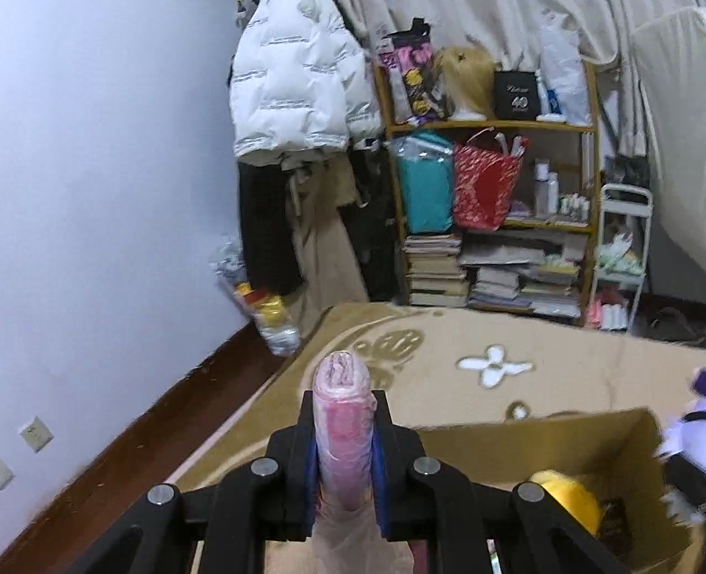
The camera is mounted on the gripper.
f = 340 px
Pixel 288,282 appears at a camera distance of 1166 mm.
Pixel 335,166 appears at a camera distance of 1113 mm.
Pixel 432,326 appears at a camera distance of 579 mm.
